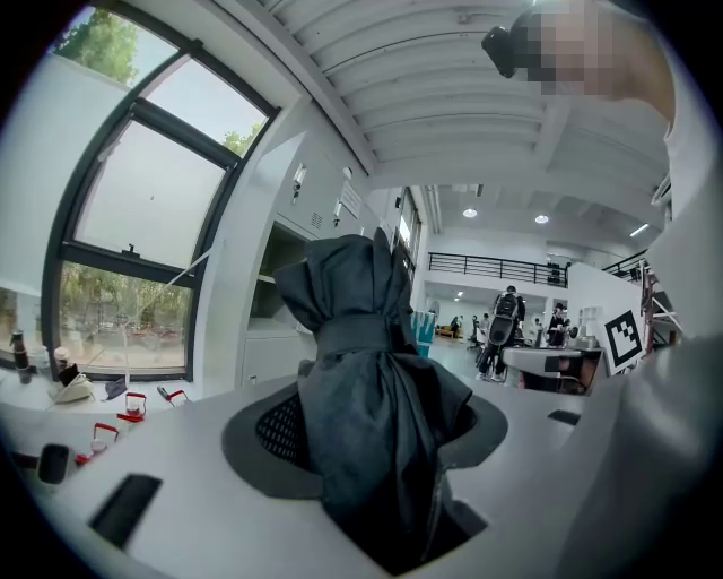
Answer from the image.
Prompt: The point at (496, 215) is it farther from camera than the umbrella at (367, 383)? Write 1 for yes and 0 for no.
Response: 1

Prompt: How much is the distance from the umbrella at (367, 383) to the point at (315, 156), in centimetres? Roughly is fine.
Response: Approx. 92 cm.

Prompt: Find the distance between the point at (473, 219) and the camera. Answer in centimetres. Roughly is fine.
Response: Approx. 532 cm.

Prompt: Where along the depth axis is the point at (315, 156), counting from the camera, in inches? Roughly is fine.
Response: Approx. 26 in.

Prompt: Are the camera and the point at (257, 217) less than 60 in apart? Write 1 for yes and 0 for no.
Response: 1

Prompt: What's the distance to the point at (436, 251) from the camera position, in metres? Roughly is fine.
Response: Approx. 6.36 m.

